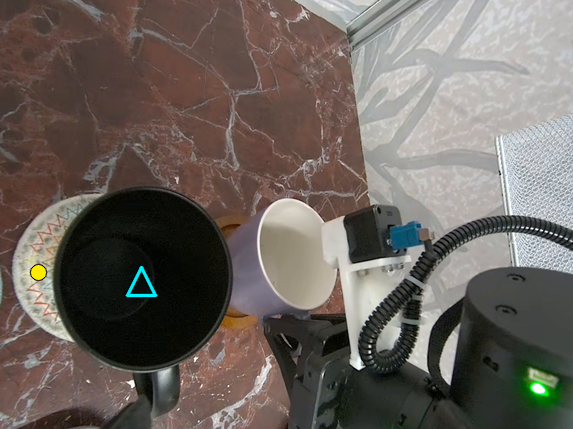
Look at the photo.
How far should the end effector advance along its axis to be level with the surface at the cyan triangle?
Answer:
14 cm.
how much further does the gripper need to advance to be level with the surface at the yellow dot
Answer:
11 cm.
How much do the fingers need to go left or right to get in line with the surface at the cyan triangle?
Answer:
12 cm left.
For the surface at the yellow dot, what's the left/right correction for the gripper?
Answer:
17 cm left.
